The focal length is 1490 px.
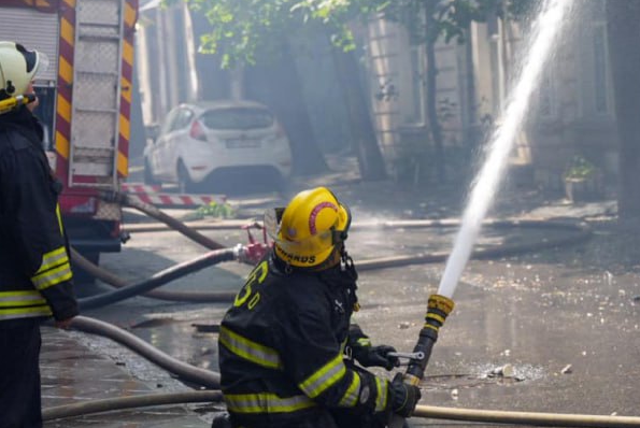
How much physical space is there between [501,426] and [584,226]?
9.32m

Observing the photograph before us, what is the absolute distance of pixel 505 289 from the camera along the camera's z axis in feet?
38.5

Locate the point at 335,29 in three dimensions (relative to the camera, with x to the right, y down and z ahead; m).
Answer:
(0.24, -2.98, 23.99)

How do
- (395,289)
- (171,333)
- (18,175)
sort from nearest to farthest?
1. (18,175)
2. (171,333)
3. (395,289)

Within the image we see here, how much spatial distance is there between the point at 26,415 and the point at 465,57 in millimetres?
22912

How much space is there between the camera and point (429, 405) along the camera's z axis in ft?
21.8

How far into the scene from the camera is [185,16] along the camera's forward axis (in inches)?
1668

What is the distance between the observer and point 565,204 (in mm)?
19543

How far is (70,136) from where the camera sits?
12.4 metres

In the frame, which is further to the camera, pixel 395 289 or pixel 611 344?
pixel 395 289

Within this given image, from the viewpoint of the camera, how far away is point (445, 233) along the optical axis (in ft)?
55.1

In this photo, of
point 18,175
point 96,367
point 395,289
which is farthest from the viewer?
point 395,289

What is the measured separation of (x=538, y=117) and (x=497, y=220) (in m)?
8.51

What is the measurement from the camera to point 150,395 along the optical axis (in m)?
6.95

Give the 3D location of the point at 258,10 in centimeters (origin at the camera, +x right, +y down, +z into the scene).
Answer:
(-105, -349, 2540)

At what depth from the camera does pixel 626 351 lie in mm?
8520

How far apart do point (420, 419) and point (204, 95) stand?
28.2 metres

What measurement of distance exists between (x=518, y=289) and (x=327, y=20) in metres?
12.0

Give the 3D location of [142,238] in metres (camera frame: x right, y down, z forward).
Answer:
(-2.13, 0.29, 17.95)

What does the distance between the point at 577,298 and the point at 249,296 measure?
6.27 meters

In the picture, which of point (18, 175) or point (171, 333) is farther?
point (171, 333)

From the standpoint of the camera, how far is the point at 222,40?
26855mm

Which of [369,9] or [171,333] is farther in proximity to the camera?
[369,9]
